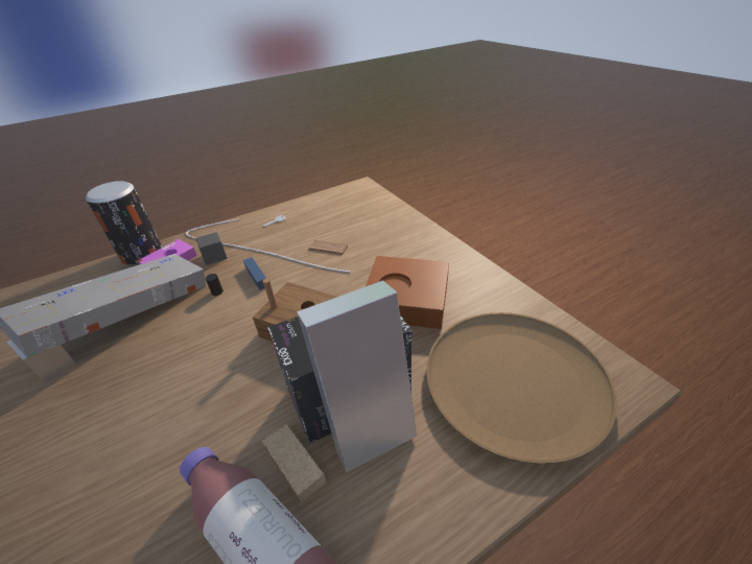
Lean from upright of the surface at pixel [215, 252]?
0°
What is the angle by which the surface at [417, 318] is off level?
90°
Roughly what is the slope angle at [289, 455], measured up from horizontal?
0°
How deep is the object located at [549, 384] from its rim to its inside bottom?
1 centimetre
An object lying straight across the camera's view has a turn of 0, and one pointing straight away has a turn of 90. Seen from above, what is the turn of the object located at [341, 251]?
18°
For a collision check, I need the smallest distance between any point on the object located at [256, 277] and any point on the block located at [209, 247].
5 centimetres
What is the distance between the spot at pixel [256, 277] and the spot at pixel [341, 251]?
14 centimetres
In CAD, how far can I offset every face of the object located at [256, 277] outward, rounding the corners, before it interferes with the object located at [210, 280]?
5 centimetres
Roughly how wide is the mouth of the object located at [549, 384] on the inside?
19 centimetres
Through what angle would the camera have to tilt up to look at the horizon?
39°
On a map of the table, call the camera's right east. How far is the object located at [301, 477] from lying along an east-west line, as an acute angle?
50°
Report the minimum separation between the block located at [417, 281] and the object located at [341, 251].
8 centimetres
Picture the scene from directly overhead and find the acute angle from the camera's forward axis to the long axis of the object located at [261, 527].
47°
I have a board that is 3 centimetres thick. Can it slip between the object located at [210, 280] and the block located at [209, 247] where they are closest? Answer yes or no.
yes
